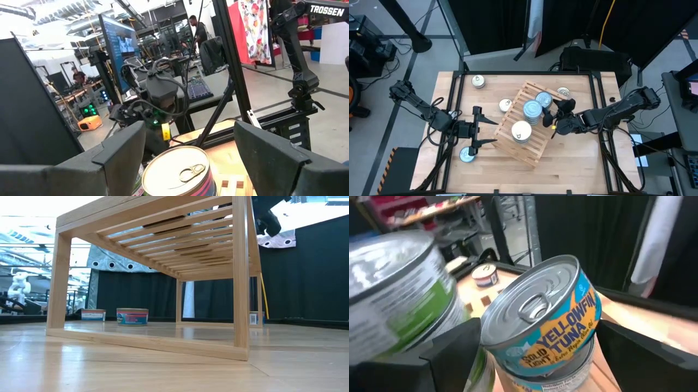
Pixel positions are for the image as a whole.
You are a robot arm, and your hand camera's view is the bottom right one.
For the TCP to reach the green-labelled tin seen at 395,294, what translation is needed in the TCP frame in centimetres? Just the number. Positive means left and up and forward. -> +6.3, +3.1, -2.9
